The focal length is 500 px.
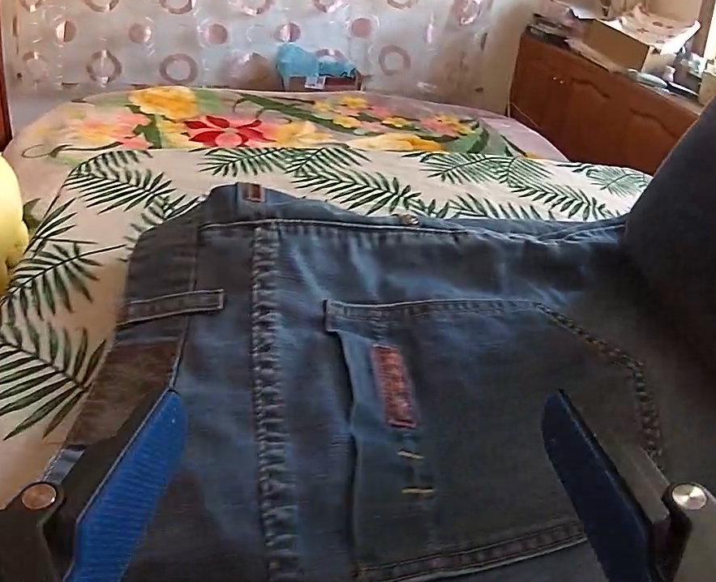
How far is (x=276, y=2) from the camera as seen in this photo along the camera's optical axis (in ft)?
5.587

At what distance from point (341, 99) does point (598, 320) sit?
124.5 centimetres

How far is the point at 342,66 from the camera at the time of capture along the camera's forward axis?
1.853 metres

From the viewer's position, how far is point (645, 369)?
0.239 meters

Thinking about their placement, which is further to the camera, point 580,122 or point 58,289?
point 580,122

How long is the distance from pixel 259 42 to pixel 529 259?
6.012 feet

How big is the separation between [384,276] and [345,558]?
0.523 feet

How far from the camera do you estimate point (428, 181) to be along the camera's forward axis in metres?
0.428

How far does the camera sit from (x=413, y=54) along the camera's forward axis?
1.934 meters

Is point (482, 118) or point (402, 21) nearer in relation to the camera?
point (482, 118)

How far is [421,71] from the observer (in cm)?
198.8

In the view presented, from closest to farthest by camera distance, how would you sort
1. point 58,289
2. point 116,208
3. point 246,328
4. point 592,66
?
point 246,328, point 58,289, point 116,208, point 592,66

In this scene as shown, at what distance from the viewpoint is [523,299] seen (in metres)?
0.283

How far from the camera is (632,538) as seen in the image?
0.213 ft

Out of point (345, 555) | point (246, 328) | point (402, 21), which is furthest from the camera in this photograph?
point (402, 21)

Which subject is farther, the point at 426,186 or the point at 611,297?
the point at 426,186

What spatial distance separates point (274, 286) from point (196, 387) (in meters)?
0.066

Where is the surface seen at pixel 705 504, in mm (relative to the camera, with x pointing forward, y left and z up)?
(62, -57, -36)

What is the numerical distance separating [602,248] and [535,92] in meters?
1.946

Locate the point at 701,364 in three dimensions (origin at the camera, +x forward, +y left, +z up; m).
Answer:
(0.240, -0.200, -0.046)

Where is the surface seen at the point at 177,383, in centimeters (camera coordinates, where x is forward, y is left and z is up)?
(20.0, 7.6, -4.0)

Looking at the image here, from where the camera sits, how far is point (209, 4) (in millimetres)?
1632

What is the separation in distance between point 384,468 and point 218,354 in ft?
0.291
